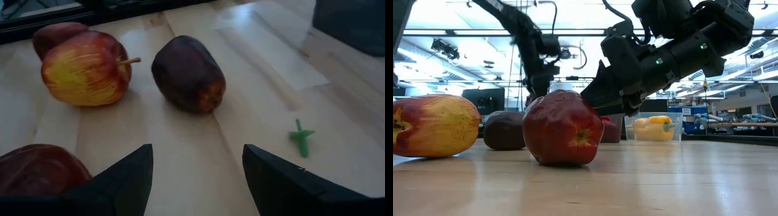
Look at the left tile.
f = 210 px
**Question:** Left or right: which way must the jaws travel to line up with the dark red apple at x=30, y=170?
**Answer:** Left.

